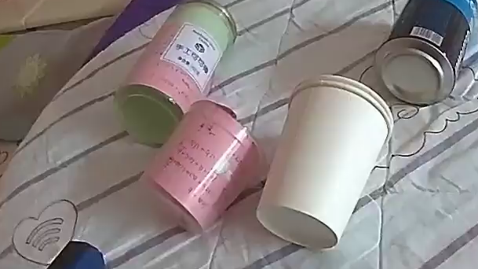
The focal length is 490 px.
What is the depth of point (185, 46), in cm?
39.3
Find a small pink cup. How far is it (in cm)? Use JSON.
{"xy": [203, 174], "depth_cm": 29.6}
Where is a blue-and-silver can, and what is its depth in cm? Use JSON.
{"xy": [428, 43], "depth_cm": 34.3}
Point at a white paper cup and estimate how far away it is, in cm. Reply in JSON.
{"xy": [326, 159], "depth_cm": 28.5}
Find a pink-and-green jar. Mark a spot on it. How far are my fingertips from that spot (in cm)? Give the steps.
Where the fingertips would meet: pixel (309, 245), depth ~ 12.9 cm
Pink-and-green jar: pixel (173, 75), depth ~ 36.9 cm
Forward = object depth - fingertip depth = 36.9 - 12.9 = 24.0 cm
Right of the fingertips ~ -10.4 cm
Down from the fingertips ~ -6.4 cm
Total distance = sqrt(forward**2 + right**2 + down**2) = sqrt(24.0**2 + (-10.4)**2 + (-6.4)**2) = 26.9 cm
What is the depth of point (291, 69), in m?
0.444
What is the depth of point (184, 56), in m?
0.386
